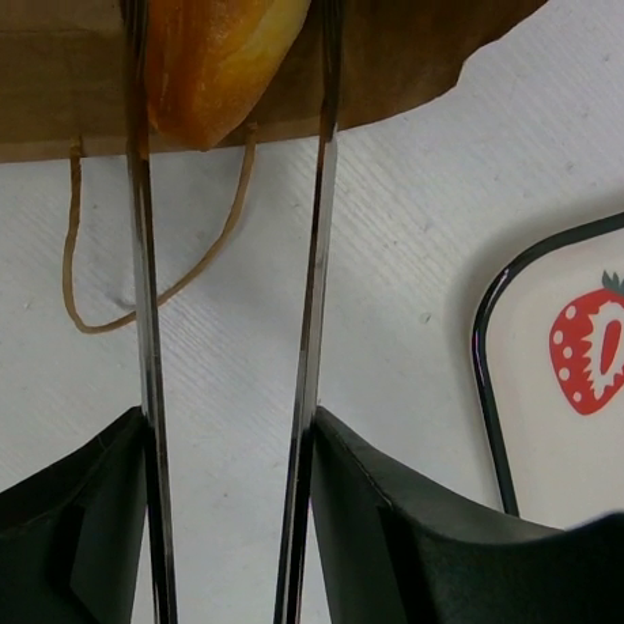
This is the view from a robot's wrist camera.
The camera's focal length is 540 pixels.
Question: Is the strawberry tray near x=566, y=360 offset to the right relative to the end effector?
Answer: Yes

Question: Which lateral direction should the bread near x=215, y=50 be displaced in so that it is horizontally centred in the frame, the camera remaining stationary?
Answer: Right

Question: In the picture, does the path from the bread near x=215, y=50 to the strawberry tray near x=566, y=360 go down or up?
Answer: Down

Question: Which way does the strawberry tray near x=566, y=360 need to move relative to the camera to reach the bread near x=215, y=50, farther or closer?
Answer: Closer

